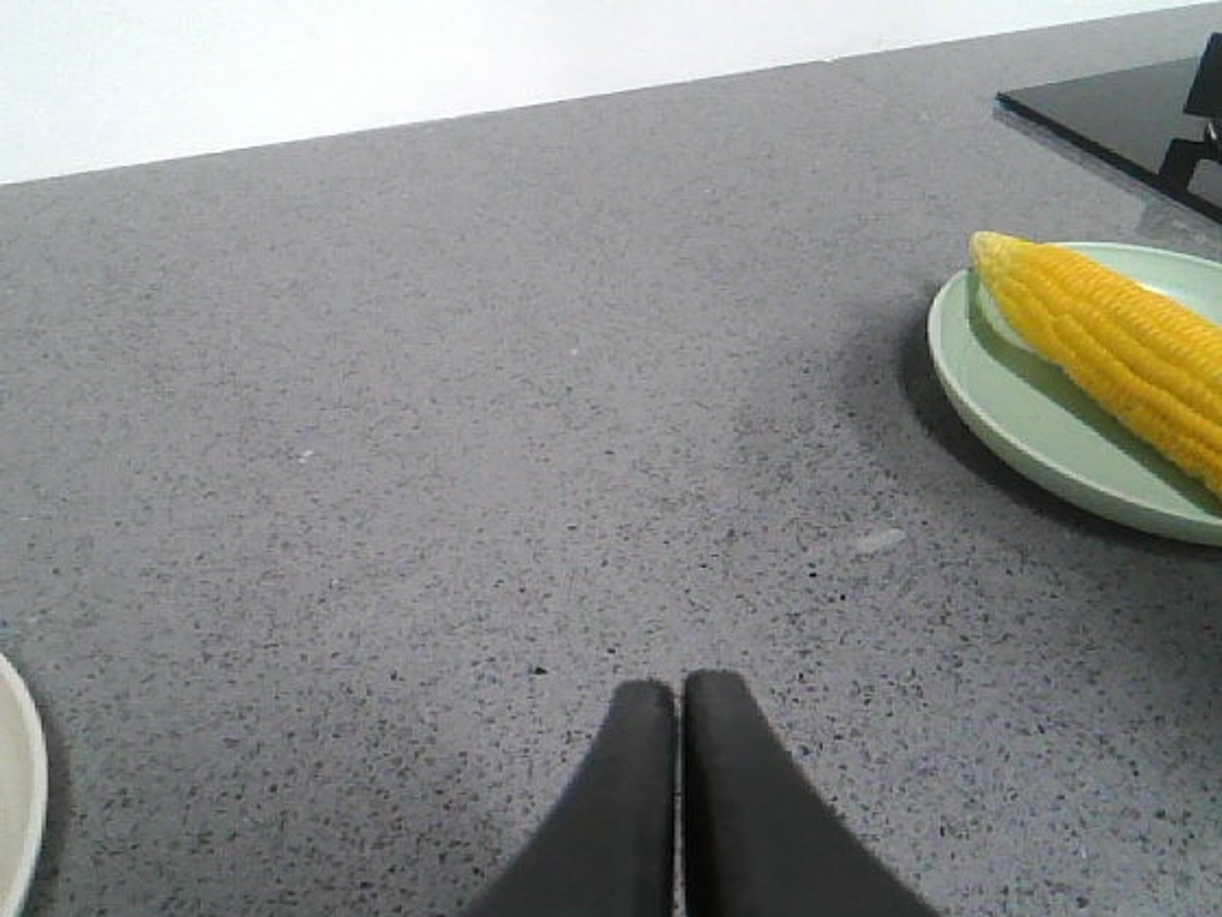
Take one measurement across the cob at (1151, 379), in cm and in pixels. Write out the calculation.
Physical size ≈ 4.8 cm
Edge pixels: (1123, 425), (1192, 313)
Apparent size = √((1192 − 1123)² + (425 − 313)²) = 132 px
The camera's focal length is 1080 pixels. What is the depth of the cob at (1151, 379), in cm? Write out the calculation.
Distance = focal length × physical size ÷ apparent size = 1080 × 4.8 ÷ 132 = 39.3 cm
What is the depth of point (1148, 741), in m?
0.322
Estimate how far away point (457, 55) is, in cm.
61.9
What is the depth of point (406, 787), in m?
0.292
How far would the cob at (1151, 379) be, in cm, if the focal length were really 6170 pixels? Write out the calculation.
Distance = focal length × physical size ÷ apparent size = 6170 × 4.8 ÷ 132 = 224.4 cm
